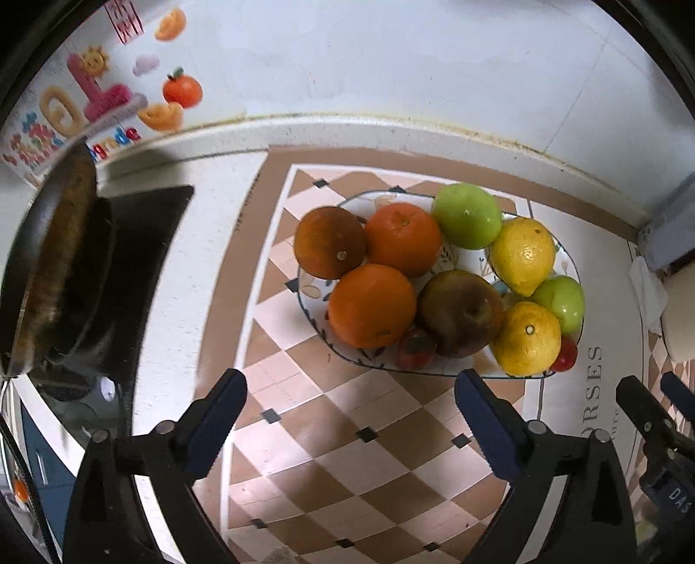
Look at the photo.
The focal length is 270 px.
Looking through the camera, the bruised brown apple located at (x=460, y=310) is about 164 mm away.
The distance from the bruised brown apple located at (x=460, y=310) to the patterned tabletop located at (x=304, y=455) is 173 mm.
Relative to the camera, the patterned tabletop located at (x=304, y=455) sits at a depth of 197 mm.
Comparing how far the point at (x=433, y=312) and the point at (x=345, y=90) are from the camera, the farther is the point at (x=345, y=90).
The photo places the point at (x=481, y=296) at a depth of 164 mm.
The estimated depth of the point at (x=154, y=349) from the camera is 229 mm.
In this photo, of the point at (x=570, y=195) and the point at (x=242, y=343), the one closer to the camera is the point at (x=242, y=343).
